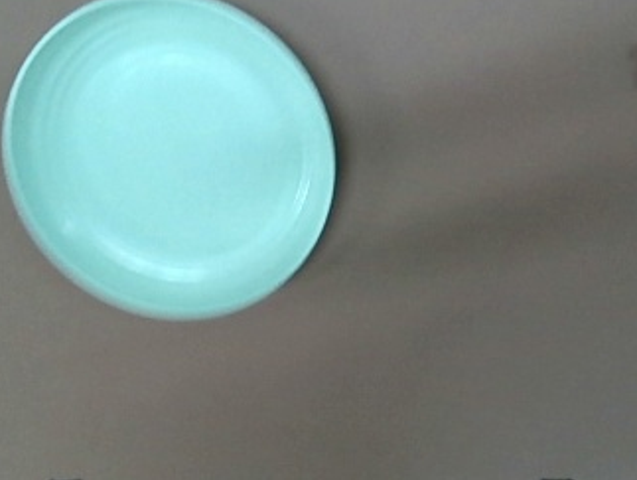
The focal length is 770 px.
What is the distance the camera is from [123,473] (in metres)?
0.564

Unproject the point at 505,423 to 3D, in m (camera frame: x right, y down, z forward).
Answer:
(0.128, 0.125, 0.519)

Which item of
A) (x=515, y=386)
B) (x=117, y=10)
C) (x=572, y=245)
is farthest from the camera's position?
(x=515, y=386)

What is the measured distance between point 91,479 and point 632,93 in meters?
0.453

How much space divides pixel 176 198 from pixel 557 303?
0.251 metres

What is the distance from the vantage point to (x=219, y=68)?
17.76 inches

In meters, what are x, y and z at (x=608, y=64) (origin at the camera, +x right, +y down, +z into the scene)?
(0.169, -0.102, 0.431)

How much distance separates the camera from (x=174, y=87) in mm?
459

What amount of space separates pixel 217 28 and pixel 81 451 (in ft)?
1.047

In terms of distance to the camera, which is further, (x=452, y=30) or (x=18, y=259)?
(x=18, y=259)

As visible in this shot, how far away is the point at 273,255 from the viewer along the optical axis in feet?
1.565

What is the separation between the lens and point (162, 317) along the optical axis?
0.518 meters

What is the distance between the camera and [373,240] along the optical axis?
1.586ft

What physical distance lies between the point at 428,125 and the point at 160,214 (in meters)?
0.176

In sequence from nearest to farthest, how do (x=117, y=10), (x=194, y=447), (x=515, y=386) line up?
1. (x=117, y=10)
2. (x=515, y=386)
3. (x=194, y=447)

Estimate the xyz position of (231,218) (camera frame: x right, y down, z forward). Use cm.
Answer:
(-5.3, -1.4, 48.1)

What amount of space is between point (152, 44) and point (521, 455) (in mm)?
362

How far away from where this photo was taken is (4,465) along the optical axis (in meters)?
0.573

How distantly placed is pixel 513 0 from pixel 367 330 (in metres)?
0.226

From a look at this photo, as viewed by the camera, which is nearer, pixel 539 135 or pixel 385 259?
pixel 539 135

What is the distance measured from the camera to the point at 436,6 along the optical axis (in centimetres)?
43.1

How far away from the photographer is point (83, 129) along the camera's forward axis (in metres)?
0.474

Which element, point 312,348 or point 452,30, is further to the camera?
point 312,348
